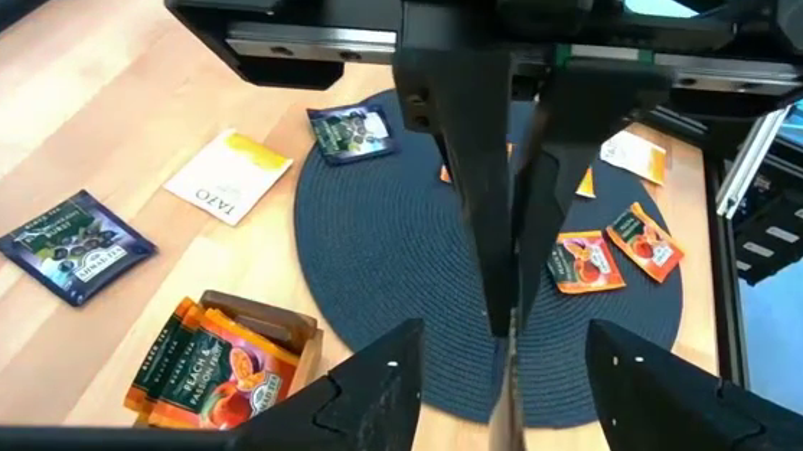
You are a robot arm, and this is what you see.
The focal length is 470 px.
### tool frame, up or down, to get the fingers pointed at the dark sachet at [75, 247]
For pointing at the dark sachet at [75, 247], the required vertical shift in the gripper's own frame is down.

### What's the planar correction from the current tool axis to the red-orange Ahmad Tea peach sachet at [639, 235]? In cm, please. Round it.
Shift 18 cm to the right and 9 cm down.

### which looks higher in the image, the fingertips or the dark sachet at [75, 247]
The dark sachet at [75, 247] is higher in the image.

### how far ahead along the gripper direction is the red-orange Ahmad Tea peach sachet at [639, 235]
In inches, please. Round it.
Looks like 15 in.

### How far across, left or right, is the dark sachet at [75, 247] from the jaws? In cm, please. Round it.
Best guess: 28 cm to the left.

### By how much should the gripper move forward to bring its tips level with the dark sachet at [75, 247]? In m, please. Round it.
Around 0.21 m to go.

